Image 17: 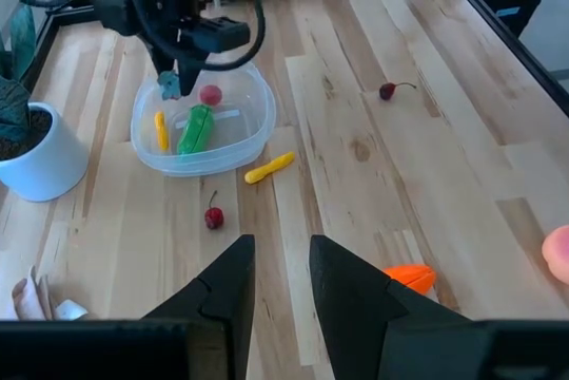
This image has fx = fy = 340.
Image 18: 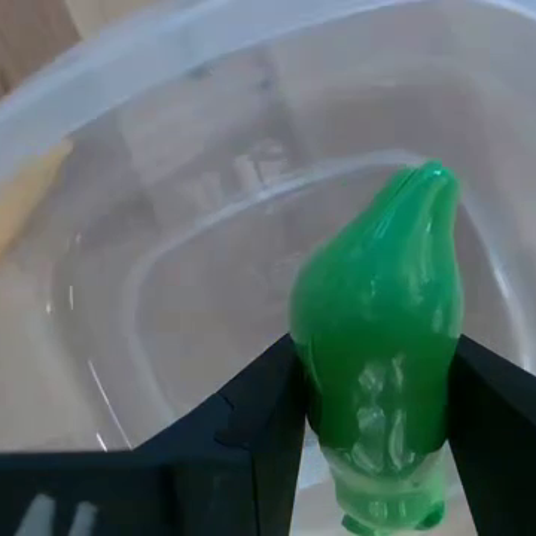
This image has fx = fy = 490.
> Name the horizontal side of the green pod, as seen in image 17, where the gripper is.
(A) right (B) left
(A) right
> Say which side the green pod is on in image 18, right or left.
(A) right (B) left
(A) right
